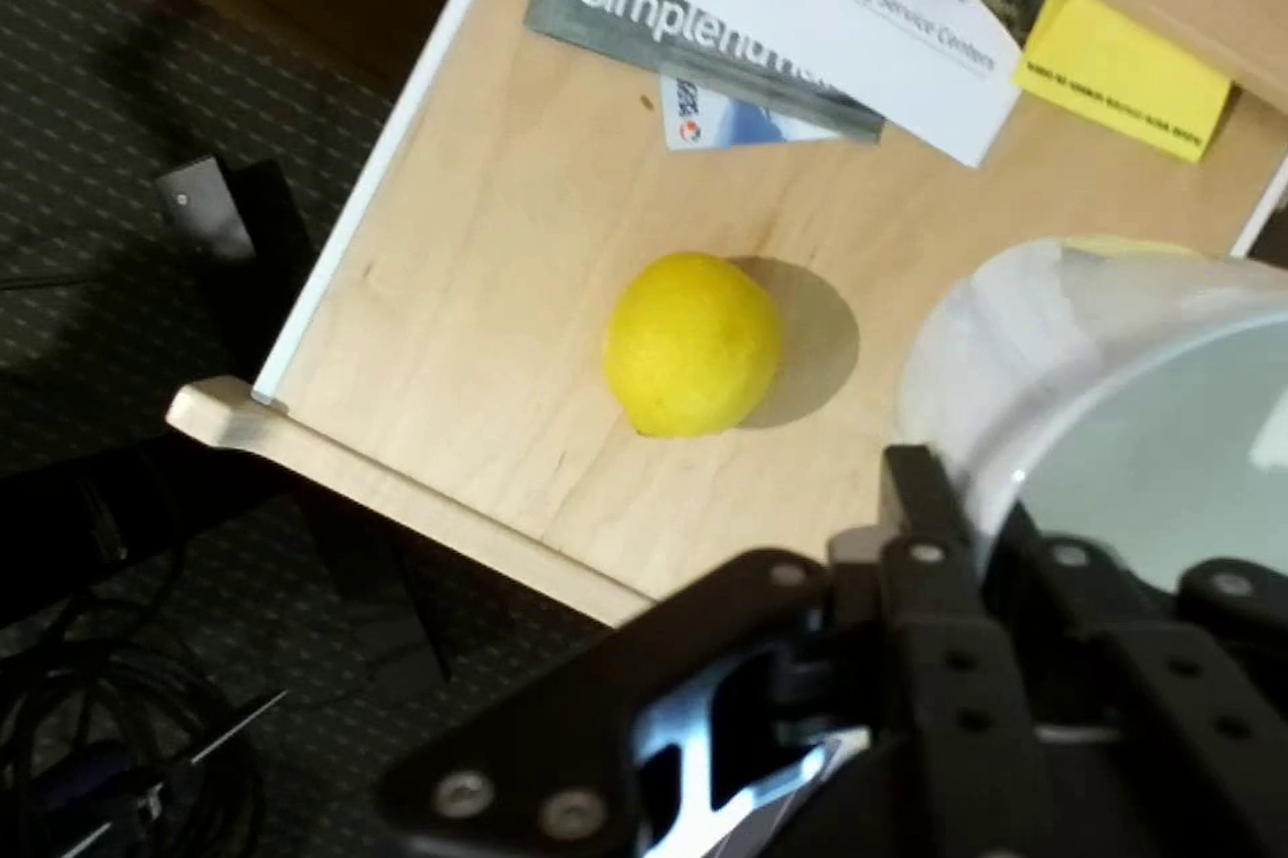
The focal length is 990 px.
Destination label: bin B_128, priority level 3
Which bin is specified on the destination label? The destination label specifies bin B_128.
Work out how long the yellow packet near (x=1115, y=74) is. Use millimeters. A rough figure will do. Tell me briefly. Around 89 millimetres, longest side.
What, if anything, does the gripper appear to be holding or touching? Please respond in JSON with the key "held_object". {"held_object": "the rim of a white, rounded container"}
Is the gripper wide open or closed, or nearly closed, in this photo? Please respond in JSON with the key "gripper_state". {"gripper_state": "closed or nearly closed"}
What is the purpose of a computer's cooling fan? A cooling fan moves air through the computer to carry heat away from its components.
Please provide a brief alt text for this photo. Robot gripper above a drawer containing a lemon
